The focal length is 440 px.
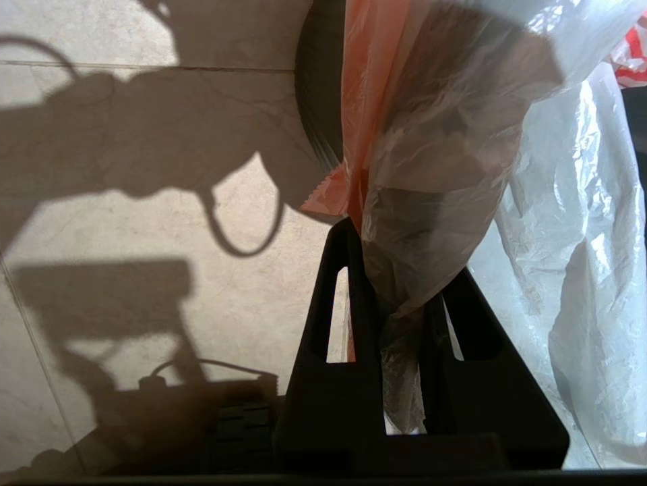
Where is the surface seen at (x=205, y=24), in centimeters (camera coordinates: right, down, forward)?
(-8.7, -16.2, 33.1)

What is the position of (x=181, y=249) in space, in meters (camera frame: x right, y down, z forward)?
(-0.133, 0.006, 0.419)

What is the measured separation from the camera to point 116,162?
1.214ft

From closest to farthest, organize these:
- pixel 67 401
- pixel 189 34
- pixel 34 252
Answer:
pixel 189 34
pixel 34 252
pixel 67 401

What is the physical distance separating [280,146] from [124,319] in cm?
23.6

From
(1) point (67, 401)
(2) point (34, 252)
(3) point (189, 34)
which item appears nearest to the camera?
(3) point (189, 34)

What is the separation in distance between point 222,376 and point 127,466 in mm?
185

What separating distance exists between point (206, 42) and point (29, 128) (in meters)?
0.15

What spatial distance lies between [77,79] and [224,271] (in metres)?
0.20

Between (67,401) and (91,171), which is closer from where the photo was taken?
(91,171)

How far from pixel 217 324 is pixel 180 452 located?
205mm

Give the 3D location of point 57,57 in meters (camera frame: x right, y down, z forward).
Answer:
(-0.193, -0.135, 0.327)

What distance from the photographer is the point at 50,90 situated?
337 mm

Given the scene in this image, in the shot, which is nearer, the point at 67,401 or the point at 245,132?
the point at 245,132

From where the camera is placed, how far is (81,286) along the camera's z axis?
422mm

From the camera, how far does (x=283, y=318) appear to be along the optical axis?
48.0 cm

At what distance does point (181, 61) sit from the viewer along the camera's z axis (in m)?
0.34

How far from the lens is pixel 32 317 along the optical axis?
430mm

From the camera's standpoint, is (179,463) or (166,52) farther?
(179,463)

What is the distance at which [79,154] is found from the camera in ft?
1.19

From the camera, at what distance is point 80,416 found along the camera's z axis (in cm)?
49.7

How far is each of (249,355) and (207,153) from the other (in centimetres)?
23.5

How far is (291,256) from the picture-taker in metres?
0.44
